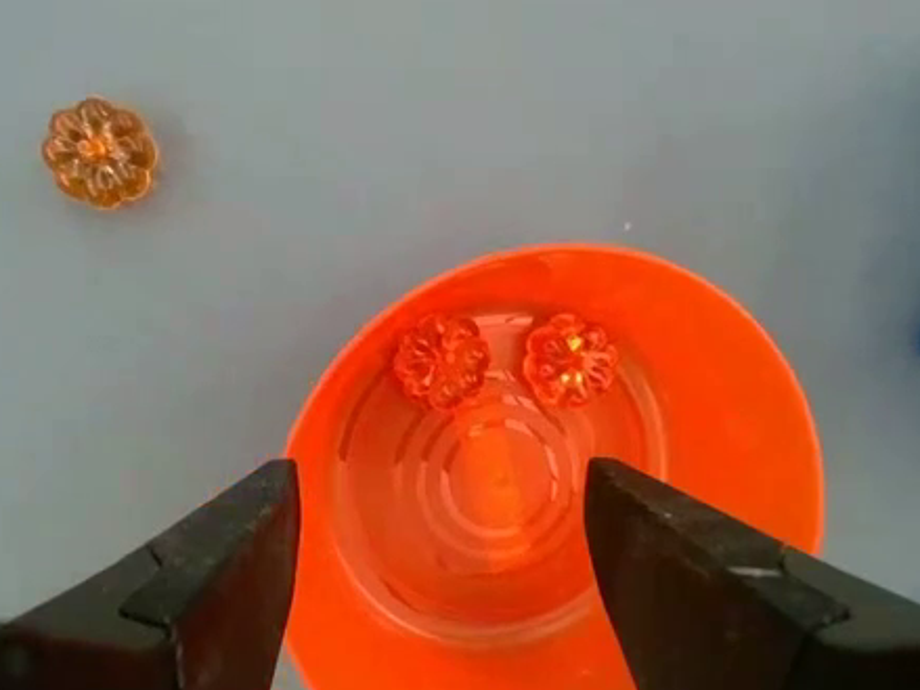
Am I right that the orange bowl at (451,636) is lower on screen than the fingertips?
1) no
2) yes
2
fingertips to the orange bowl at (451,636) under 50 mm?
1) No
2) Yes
1
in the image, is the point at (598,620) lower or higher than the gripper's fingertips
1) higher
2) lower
2
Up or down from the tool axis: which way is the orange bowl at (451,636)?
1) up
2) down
2
